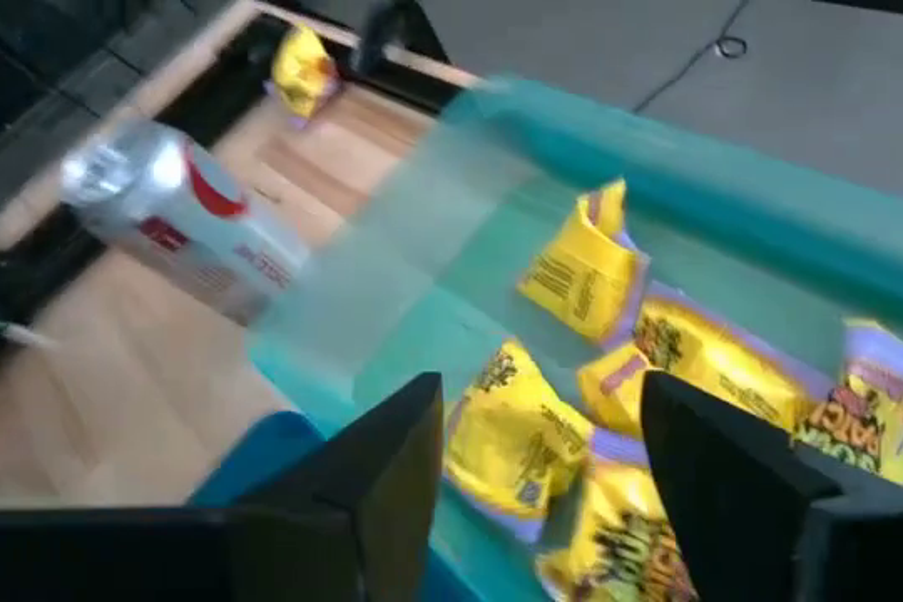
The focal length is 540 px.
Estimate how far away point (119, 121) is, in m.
0.537
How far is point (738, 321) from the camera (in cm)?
24.5
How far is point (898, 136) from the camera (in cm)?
120.7
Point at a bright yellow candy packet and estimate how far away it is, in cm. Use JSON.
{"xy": [515, 448], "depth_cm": 23.5}
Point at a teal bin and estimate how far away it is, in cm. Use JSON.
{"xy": [791, 248], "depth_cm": 23.6}
